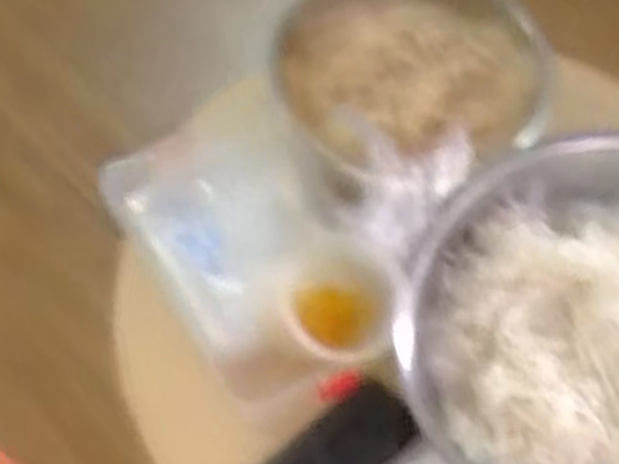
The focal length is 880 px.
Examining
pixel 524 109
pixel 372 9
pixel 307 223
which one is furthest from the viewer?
pixel 372 9

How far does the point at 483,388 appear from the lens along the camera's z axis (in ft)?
2.12

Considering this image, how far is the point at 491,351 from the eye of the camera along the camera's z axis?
2.137 feet

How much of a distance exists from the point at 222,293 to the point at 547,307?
0.24 meters

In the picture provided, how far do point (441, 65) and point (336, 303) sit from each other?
22.4 cm

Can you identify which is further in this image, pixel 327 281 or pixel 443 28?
pixel 443 28

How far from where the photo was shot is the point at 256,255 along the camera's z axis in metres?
0.62

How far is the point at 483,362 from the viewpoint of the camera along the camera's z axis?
2.138 feet

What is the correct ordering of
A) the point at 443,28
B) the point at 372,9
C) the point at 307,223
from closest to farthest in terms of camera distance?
the point at 307,223
the point at 443,28
the point at 372,9

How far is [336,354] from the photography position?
658 mm

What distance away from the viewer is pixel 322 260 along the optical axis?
2.034 ft

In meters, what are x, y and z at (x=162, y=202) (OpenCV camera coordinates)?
(-0.113, -0.022, 0.674)

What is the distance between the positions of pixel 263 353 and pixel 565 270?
231mm

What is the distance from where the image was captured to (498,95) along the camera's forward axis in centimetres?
68.7

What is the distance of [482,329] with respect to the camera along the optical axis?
2.140 feet

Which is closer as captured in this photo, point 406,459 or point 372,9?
point 406,459

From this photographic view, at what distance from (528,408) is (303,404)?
0.549ft

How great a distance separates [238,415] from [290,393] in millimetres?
47

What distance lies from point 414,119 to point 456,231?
10.5 centimetres

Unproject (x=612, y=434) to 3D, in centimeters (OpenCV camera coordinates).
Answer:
(21.1, 14.3, 62.7)

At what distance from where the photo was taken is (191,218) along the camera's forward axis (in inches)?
25.45

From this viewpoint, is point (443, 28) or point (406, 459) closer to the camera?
point (406, 459)

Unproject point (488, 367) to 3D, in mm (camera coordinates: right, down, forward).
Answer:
(130, 100, 650)
